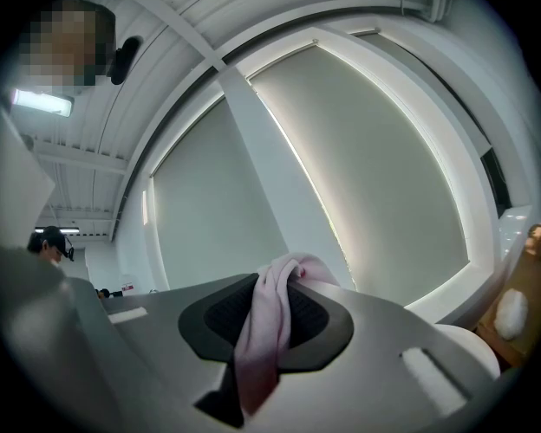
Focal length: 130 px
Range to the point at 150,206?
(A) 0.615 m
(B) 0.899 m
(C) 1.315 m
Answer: C
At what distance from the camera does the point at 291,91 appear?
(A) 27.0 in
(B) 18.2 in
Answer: A
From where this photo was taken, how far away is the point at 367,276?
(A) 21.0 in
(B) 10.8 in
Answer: A
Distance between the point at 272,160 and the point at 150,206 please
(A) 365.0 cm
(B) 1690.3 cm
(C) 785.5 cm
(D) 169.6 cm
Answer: D
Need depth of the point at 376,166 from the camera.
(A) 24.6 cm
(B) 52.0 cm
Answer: B
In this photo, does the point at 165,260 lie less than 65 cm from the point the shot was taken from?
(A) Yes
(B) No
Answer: B
